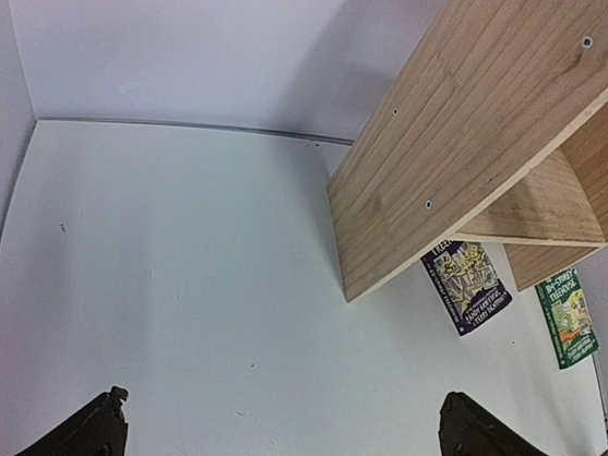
With point (120, 346) set to zero depth, point (380, 76) sits at 7in.
The camera is separated from point (501, 214) by 15in.
Relative to the camera, point (502, 70) sits at a depth of 10in.
When point (54, 98) and point (479, 103) are compared by camera distance, the farther is point (54, 98).
The distance between the lens and point (82, 237) is 17in.
A straight line from point (501, 214) to point (54, 98) would be 26in long.
